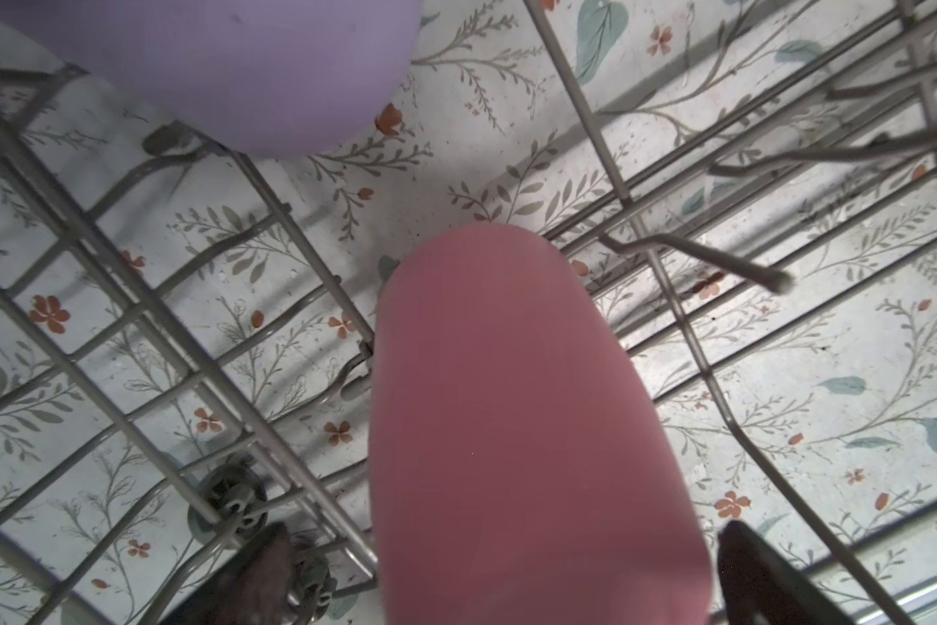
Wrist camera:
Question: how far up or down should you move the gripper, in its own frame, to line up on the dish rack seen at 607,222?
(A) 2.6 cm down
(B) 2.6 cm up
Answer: B

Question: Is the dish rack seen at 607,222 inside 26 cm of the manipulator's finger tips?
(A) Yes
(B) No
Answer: A

